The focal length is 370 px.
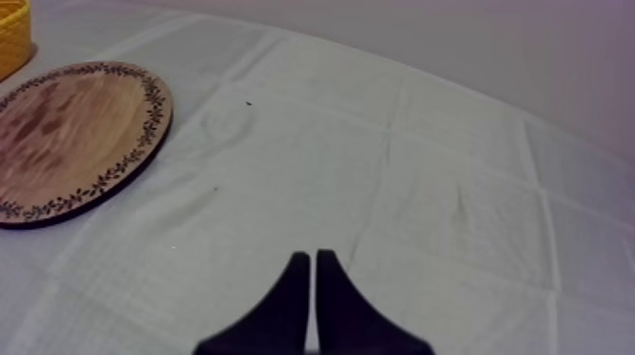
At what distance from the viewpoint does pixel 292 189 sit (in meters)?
0.346

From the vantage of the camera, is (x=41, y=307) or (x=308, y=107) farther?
(x=308, y=107)

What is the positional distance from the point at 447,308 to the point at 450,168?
0.183 meters

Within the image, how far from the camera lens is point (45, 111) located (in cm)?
33.5

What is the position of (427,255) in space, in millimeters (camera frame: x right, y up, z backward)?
(92, -71, -327)

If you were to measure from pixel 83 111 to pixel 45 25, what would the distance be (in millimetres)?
345

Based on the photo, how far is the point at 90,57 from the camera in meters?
0.433

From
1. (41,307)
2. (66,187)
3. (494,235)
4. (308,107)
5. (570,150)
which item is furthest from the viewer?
(570,150)

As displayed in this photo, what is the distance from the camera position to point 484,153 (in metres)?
0.459

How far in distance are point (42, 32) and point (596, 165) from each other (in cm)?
100.9

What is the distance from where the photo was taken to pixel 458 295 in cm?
30.2

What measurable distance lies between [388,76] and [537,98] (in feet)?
0.912

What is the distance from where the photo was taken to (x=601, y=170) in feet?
1.702

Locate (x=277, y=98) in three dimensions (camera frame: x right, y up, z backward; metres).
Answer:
(-0.062, 0.099, -0.442)

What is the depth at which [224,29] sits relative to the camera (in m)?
0.547

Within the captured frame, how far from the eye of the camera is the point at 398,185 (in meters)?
0.379

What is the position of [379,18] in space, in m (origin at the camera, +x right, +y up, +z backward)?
(0.082, 0.259, -0.547)

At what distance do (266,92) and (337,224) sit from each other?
0.209 m

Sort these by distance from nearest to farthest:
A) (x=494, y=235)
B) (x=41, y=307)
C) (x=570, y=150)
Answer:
1. (x=41, y=307)
2. (x=494, y=235)
3. (x=570, y=150)

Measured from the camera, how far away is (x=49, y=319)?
200 mm

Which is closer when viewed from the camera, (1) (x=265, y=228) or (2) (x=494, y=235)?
(1) (x=265, y=228)

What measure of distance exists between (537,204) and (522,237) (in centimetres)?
7.3

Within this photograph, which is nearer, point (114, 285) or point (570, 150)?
point (114, 285)
